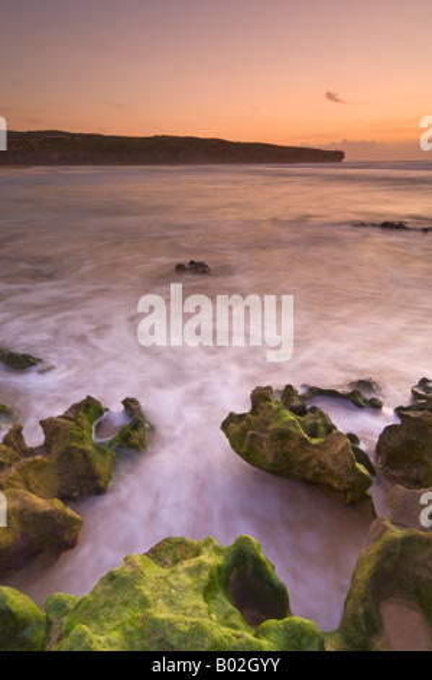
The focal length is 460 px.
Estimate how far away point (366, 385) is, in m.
3.997
